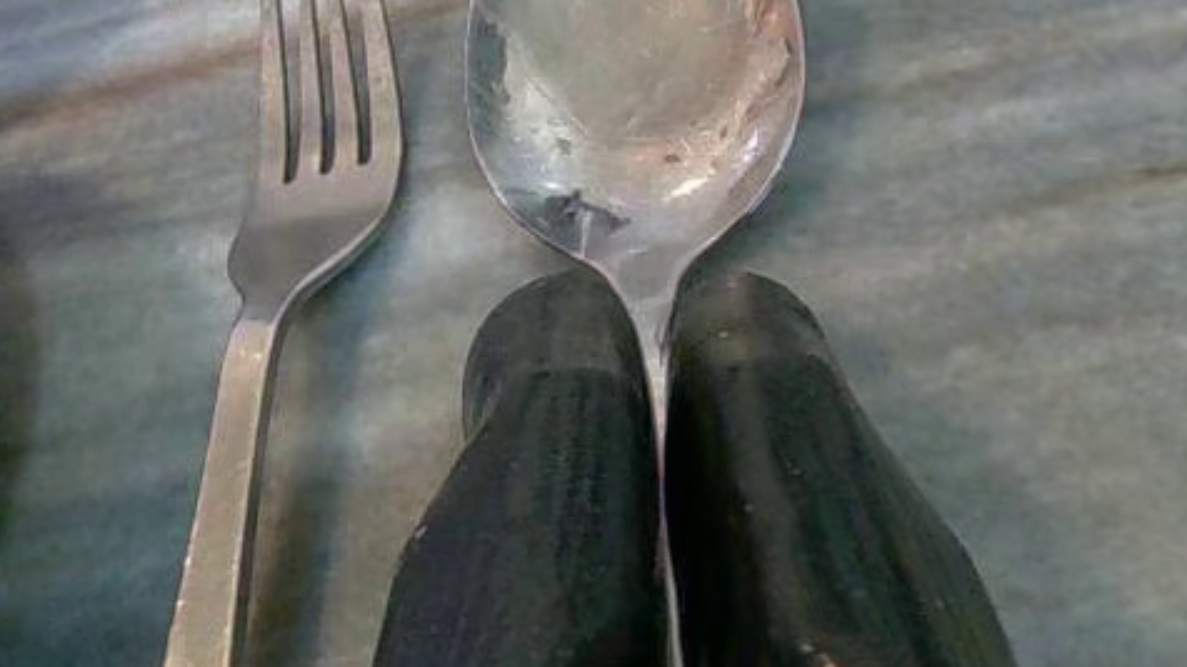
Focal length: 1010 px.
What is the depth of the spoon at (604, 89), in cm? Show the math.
Physical size ~ 4.5 cm
Edge pixels: (464, 46), (789, 148)
Size in the image = sqrt((789 - 464)**2 + (148 - 46)**2) = 341 px
Distance = focal length * physical size / size in the image = 1010 * 4.5 / 341 = 13.3 cm
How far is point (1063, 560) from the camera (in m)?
0.086
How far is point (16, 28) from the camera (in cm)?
20.2
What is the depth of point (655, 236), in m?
0.118
